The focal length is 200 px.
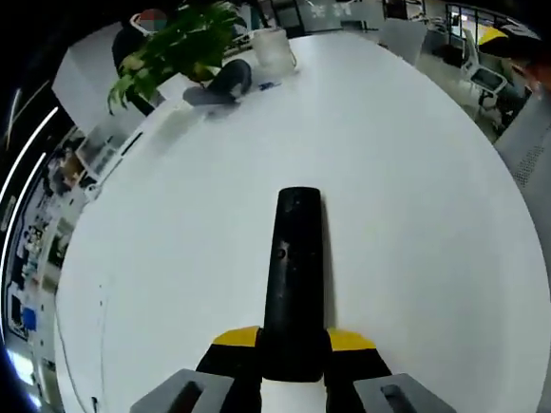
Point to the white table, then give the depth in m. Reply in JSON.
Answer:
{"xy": [408, 202], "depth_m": 0.148}

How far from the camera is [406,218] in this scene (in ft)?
0.462

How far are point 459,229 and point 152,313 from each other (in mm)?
313

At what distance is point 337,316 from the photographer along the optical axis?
11.8 centimetres

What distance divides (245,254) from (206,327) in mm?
74

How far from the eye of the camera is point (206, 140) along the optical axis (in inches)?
12.85

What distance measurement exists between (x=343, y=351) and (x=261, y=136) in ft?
0.876

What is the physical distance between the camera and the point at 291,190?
0.157m

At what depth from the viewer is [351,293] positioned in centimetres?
12.4

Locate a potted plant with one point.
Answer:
[176,50]

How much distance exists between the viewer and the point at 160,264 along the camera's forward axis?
0.201m

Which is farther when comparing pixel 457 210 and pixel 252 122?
pixel 252 122

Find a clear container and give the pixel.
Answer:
(274,50)

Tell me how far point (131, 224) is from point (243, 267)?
244mm

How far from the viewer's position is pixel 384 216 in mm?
149

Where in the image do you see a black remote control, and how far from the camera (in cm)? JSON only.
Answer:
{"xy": [293, 278], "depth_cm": 11.5}

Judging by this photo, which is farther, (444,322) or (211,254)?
(211,254)

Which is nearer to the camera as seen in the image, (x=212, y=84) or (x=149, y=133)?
(x=212, y=84)

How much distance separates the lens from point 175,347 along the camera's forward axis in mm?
138

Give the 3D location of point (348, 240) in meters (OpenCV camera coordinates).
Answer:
(0.057, 0.026, 0.148)

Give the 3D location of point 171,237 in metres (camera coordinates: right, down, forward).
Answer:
(-0.126, 0.034, 0.218)
